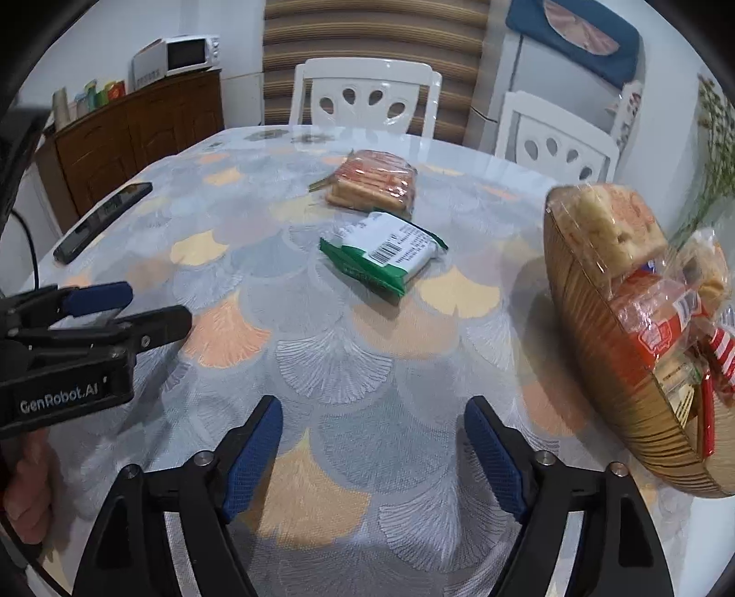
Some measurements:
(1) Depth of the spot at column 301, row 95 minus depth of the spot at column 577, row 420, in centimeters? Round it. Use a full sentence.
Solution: The spot at column 301, row 95 is more remote from the camera than the spot at column 577, row 420 by 40 cm.
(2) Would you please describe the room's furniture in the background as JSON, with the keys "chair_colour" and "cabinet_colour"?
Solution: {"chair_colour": "white", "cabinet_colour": "brown"}
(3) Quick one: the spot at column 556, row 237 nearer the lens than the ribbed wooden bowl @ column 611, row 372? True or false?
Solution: false
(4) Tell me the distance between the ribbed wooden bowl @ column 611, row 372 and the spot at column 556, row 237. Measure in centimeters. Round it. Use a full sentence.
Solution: A string stretched from the ribbed wooden bowl @ column 611, row 372 to the spot at column 556, row 237 would measure 7 cm.
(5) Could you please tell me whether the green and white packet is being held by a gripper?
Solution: No, it isn't.
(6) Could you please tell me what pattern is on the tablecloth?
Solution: Overlapping fan or scallop shapes
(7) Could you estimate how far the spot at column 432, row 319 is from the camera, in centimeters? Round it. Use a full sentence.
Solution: Looking through the camera, the spot at column 432, row 319 is about 16 cm away.
